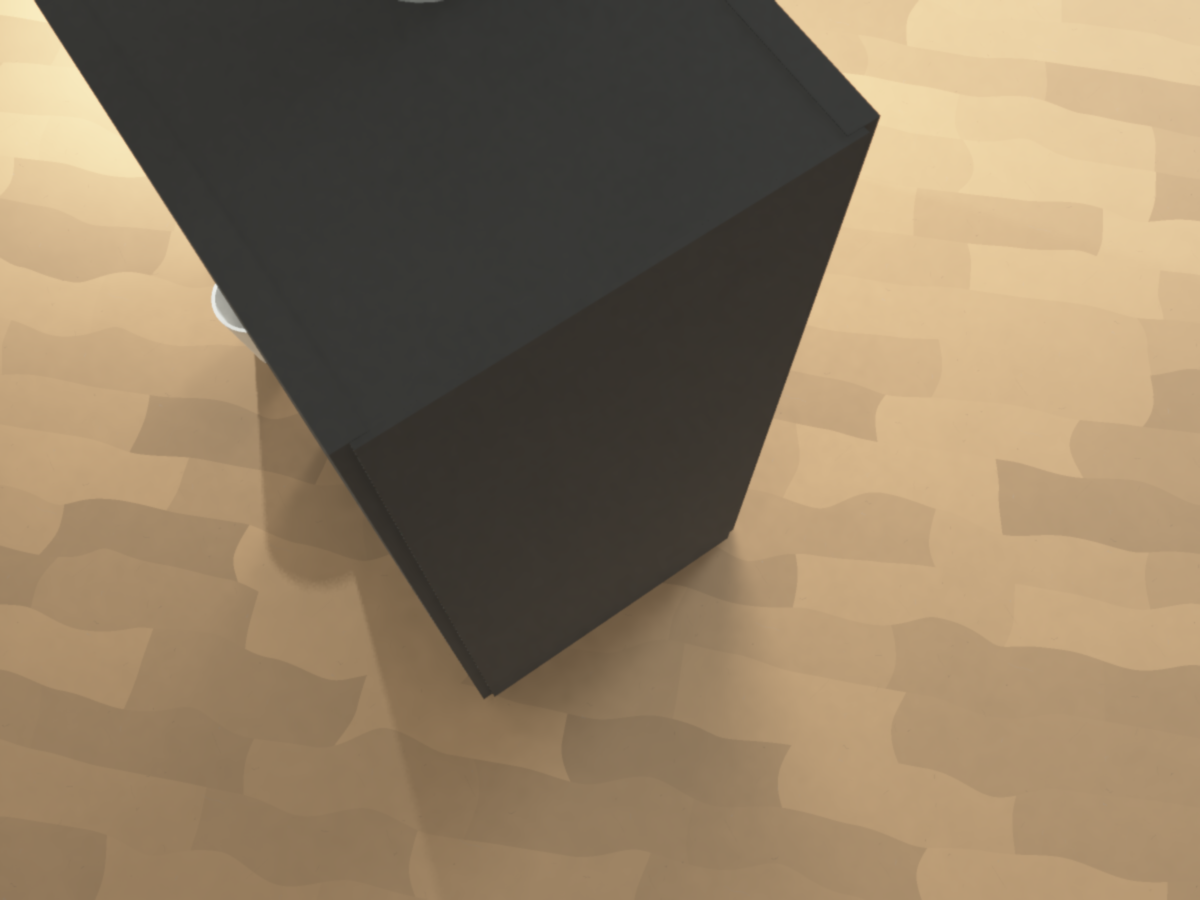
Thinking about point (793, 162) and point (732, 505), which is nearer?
point (793, 162)

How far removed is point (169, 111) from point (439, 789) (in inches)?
25.62

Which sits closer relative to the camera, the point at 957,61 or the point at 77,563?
the point at 77,563

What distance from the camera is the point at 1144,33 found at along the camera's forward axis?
4.114 ft

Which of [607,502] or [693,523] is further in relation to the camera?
[693,523]

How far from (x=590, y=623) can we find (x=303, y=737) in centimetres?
26.1

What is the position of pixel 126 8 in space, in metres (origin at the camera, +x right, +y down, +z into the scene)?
(-0.206, -0.192, 0.518)

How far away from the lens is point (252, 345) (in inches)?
42.09

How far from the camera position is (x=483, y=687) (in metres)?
0.973

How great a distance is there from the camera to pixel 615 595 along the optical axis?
38.23 inches

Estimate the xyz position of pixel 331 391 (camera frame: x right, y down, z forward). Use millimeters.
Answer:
(-102, -22, 454)

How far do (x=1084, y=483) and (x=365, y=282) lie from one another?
2.676 ft

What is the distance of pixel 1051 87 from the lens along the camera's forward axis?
1.231 metres

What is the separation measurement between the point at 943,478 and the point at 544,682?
40.4 centimetres

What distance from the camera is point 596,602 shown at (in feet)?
3.111

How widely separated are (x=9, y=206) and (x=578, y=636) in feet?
2.351

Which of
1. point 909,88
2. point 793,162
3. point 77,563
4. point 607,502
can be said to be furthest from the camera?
point 909,88

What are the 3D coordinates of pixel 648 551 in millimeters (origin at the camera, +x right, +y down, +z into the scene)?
(37, 77, 909)

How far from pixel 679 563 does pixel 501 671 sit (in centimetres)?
18.4

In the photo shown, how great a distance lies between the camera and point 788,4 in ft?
4.162

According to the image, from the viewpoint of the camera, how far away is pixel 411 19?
20.29 inches

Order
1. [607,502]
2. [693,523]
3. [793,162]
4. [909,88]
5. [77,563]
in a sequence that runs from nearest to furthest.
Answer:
[793,162]
[607,502]
[693,523]
[77,563]
[909,88]

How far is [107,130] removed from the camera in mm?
1217
